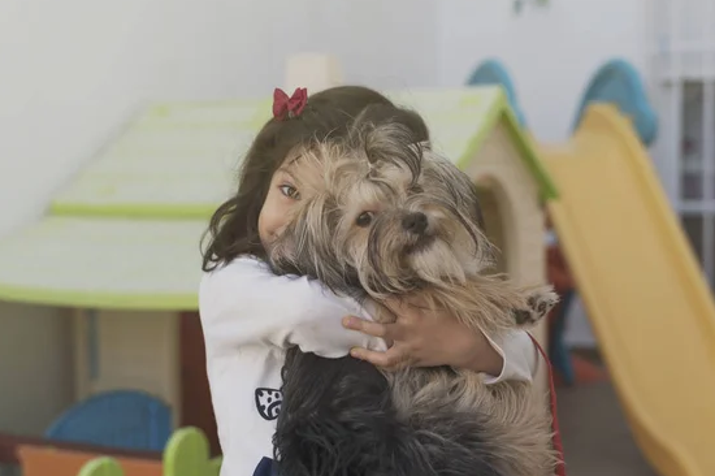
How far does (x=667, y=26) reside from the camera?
183 inches

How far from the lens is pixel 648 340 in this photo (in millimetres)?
3105

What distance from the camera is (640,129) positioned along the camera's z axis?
12.7ft

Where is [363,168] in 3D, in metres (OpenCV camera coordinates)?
(0.01, -0.08, 1.10)

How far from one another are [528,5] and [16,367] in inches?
131

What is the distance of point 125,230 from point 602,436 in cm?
183

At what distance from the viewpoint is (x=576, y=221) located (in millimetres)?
3352

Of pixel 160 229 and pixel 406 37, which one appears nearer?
pixel 160 229

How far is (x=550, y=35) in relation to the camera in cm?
489

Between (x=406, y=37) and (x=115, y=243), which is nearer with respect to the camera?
(x=115, y=243)

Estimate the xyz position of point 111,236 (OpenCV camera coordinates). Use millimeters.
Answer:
(-611, -5, 2370)

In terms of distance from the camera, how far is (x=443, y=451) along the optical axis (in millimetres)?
1016

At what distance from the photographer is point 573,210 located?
11.1ft

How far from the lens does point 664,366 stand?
3030 mm

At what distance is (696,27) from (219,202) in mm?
3047

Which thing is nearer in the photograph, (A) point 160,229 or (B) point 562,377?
(A) point 160,229

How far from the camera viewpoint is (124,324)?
2.70 meters

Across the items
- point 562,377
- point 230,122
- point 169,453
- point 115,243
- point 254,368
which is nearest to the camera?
point 254,368

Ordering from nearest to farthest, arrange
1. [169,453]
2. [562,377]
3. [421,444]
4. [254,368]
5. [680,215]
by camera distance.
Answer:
[421,444]
[254,368]
[169,453]
[562,377]
[680,215]

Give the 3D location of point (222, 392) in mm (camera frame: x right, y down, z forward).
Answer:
(-176, 201, 1251)

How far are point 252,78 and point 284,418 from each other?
8.74 feet

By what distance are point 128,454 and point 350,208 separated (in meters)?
1.19

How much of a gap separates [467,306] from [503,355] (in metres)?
0.11
